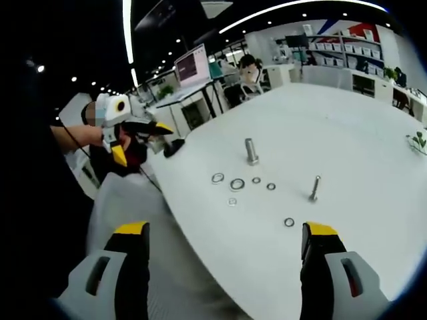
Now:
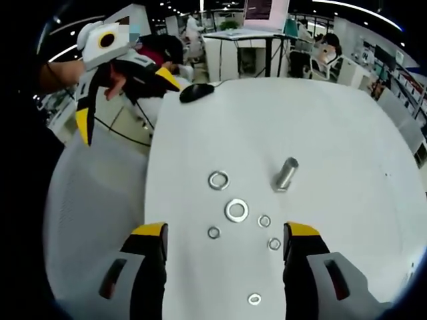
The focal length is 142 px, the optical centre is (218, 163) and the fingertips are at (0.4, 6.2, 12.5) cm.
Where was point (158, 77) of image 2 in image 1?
[158, 127]
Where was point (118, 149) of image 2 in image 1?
[137, 192]
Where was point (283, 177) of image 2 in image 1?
[250, 153]
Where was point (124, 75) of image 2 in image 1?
[129, 135]
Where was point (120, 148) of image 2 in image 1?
[139, 191]
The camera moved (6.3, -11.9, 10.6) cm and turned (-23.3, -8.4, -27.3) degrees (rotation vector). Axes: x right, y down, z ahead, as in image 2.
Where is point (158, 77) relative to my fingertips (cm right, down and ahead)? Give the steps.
In image 1: (158, 127)
Lens distortion: too large to triangulate
Estimated depth ≈ 16.2 cm
Right of the camera ≈ -8.5 cm
Down from the camera ≈ -12.3 cm
From the fingertips = (right, down, depth) - fingertips = (-8.5, -12.3, 16.2) - (0.4, 6.2, 12.5) = (-8.9, -18.5, 3.7) cm
Is that point where the fingertips would close? no
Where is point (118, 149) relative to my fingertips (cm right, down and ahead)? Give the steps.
In image 1: (137, 192)
Lens distortion: too large to triangulate
Estimated depth ≈ 21.9 cm
Right of the camera ≈ -18.8 cm
Down from the camera ≈ -2.6 cm
From the fingertips = (right, down, depth) - fingertips = (-18.8, -2.6, 21.9) - (0.4, 6.2, 12.5) = (-19.2, -8.8, 9.4) cm
Is that point where the fingertips would close? no
